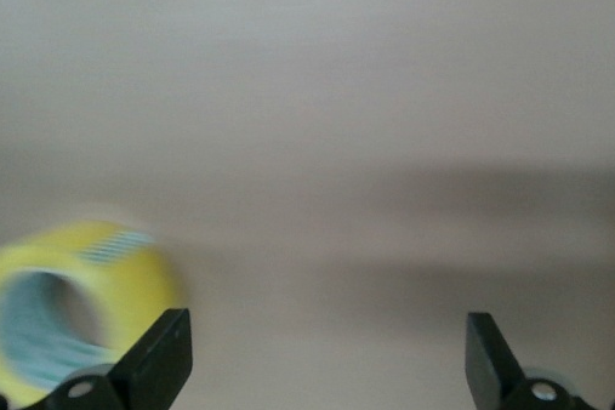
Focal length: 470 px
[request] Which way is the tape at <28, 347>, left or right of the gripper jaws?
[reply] The tape at <28, 347>? left.
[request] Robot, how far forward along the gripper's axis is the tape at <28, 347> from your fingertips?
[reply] Around 13.9 centimeters forward.
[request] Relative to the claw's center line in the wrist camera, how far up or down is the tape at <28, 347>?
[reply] Estimate: 8.7 centimeters down.
